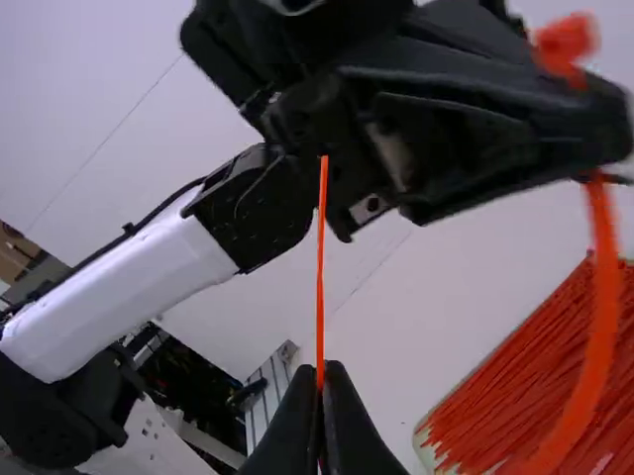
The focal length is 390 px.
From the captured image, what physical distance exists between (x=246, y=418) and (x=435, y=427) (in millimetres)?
444

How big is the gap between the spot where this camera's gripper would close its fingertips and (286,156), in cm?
8.6

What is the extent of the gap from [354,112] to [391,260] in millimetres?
788

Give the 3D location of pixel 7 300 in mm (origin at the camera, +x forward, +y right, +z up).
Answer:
(1402, -1134, -213)

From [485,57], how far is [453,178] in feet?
0.12

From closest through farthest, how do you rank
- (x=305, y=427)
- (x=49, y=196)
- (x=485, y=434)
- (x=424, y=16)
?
(x=305, y=427) < (x=424, y=16) < (x=485, y=434) < (x=49, y=196)

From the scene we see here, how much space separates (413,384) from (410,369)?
1.16 inches

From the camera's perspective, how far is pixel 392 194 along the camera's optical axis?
14.7cm

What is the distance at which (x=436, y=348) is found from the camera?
2.058ft

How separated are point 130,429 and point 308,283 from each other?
0.58 m

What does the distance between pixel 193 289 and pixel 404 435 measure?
45.1 cm

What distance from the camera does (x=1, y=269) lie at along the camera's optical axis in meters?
2.43

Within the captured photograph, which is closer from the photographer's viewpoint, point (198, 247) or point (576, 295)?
point (198, 247)

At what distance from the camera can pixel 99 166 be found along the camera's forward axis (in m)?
0.73

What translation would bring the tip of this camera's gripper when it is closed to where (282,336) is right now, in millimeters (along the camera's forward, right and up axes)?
(824, -85, -189)

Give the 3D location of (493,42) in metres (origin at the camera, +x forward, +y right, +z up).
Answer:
(0.091, 0.041, 0.047)

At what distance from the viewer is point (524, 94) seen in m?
0.08

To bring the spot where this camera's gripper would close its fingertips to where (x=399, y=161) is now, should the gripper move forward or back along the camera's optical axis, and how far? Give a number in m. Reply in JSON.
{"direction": "forward", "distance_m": 0.037}

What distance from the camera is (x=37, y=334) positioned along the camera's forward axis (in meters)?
0.26

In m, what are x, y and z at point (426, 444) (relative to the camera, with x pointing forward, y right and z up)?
(0.527, 0.148, -0.277)

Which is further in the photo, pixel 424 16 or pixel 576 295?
pixel 576 295

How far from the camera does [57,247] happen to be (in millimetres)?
761

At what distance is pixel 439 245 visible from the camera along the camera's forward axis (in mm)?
802

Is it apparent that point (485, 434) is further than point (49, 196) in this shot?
No

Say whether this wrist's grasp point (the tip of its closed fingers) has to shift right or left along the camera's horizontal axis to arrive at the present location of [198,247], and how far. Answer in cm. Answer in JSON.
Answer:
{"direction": "left", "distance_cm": 7.3}

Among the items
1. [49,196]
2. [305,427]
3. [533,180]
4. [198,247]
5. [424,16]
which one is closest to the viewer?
[305,427]

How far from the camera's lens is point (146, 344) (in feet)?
5.66
